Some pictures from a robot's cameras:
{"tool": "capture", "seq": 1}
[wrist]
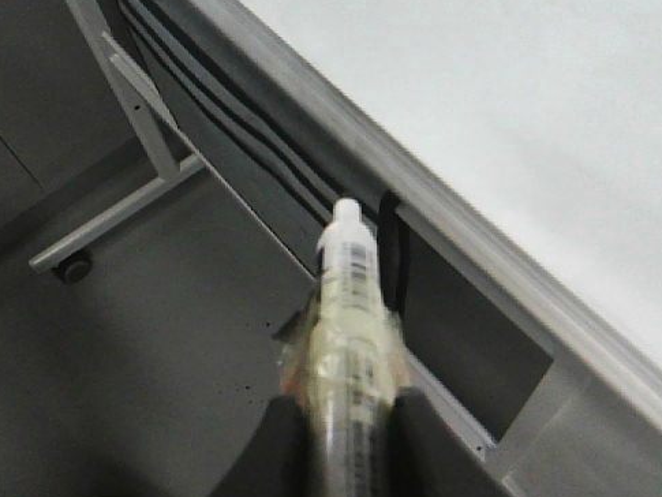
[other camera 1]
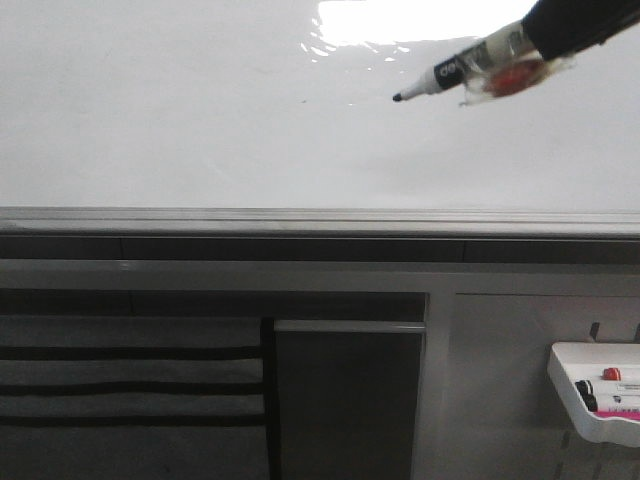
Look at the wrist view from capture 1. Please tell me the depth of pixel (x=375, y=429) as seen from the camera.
0.103 meters
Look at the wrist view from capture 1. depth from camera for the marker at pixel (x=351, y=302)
0.126 meters
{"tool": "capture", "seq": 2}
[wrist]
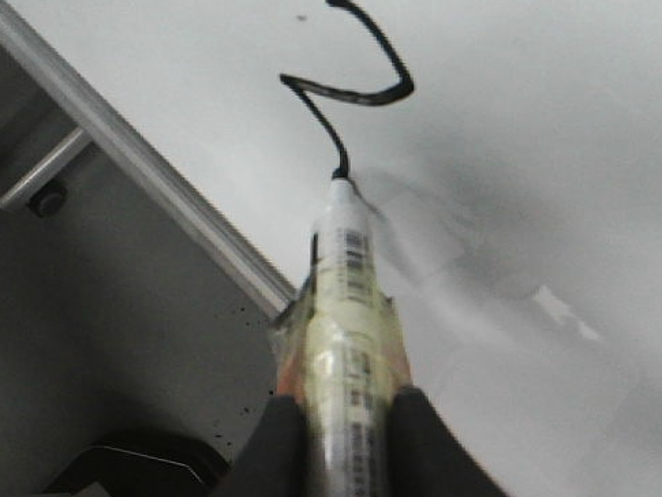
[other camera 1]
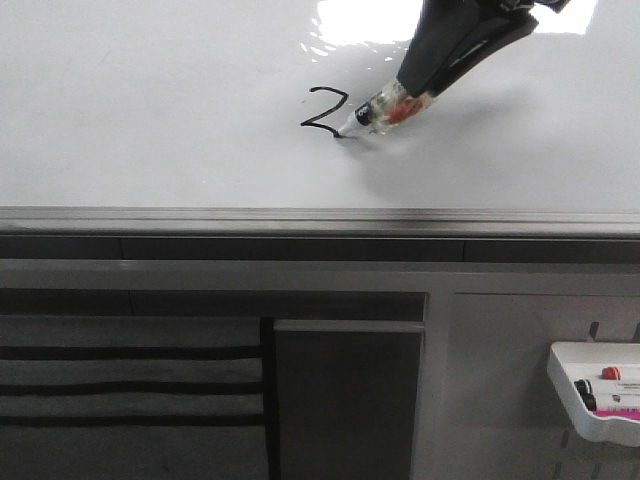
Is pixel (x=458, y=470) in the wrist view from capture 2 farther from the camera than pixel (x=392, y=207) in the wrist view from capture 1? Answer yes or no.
no
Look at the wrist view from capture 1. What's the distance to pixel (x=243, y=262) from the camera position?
1.199 meters
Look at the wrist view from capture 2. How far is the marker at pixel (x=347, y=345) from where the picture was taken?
0.119 meters
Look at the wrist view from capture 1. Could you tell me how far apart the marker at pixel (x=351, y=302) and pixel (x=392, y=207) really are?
0.307 meters
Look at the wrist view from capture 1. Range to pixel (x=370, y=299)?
0.128 meters
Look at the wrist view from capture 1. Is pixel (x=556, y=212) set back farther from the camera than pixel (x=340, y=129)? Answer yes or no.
no
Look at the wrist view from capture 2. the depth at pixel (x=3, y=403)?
1.106 meters
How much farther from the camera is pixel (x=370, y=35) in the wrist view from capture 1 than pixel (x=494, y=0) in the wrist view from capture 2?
0.181 meters
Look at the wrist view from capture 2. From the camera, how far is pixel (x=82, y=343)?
1.105 meters
